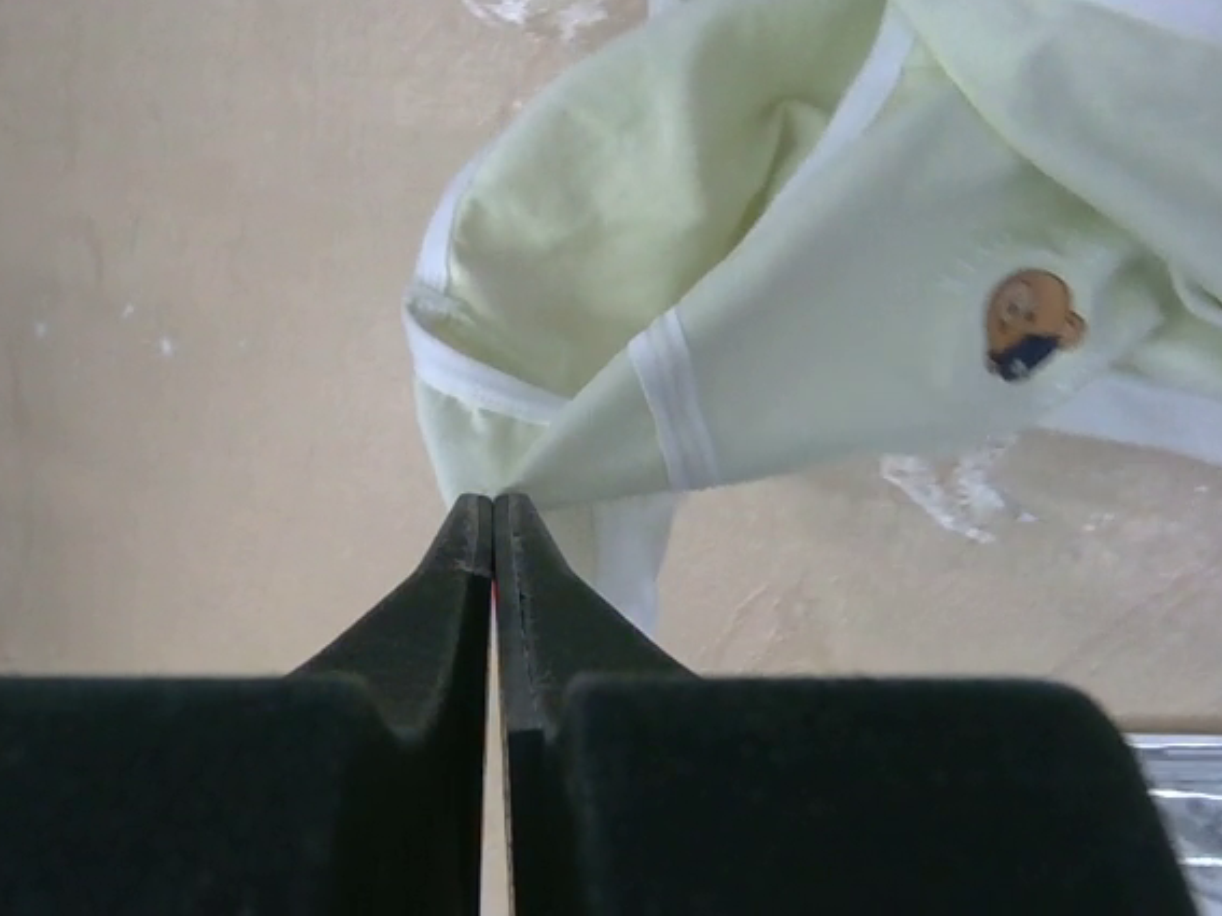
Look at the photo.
1. For the tabletop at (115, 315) and the pale cream underwear, which is farther from the camera?
A. the pale cream underwear B. the tabletop
B
2. need width of the small bear emblem
19 millimeters.
3. What is the depth value of the small bear emblem?
A. 181 millimeters B. 526 millimeters C. 308 millimeters
A
